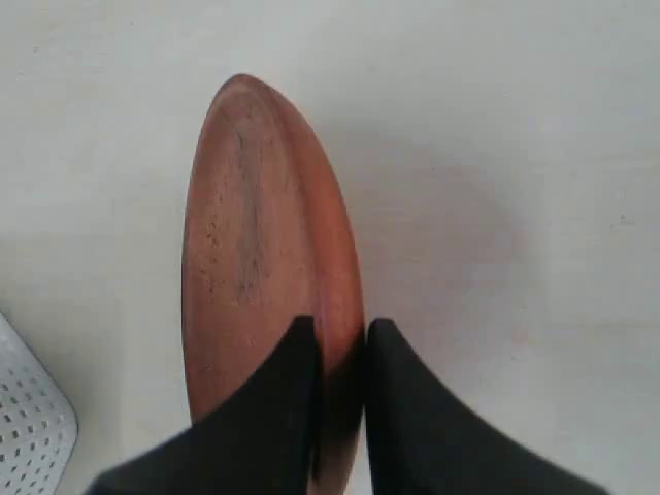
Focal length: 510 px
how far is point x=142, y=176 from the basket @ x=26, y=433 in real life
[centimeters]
I get 13.6cm.
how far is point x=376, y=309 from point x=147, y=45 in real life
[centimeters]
I get 18.4cm.
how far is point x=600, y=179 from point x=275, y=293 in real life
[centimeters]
I get 11.2cm.
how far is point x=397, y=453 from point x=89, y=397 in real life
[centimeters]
I get 24.9cm.
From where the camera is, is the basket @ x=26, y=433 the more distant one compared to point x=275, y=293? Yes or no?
yes
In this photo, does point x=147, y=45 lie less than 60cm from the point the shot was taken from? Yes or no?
yes
